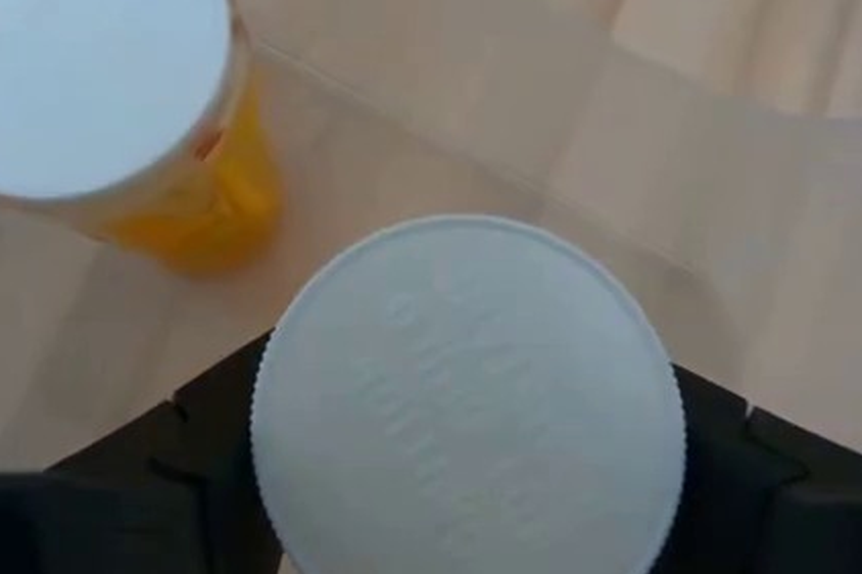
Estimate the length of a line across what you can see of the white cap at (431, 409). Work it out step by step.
Real size ≈ 4.6 cm
Edges: (254, 409), (681, 409)
Apparent size = 681 - 254 = 427 px
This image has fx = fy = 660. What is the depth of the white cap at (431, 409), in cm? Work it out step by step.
Depth = focal length * real size / apparent size = 660 * 4.6 / 427 = 7.1 cm
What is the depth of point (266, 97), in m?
0.16
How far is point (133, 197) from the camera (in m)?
0.10
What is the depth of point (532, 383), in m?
0.07
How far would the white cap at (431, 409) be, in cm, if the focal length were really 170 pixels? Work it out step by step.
Depth = focal length * real size / apparent size = 170 * 4.6 / 427 = 1.8 cm
